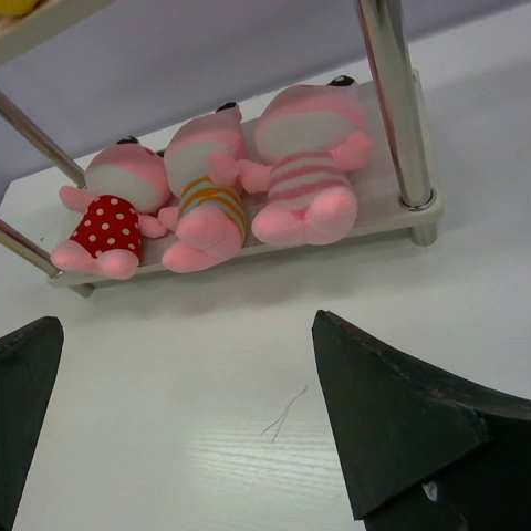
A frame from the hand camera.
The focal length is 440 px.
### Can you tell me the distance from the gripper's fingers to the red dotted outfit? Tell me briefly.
36.9 cm in a straight line.

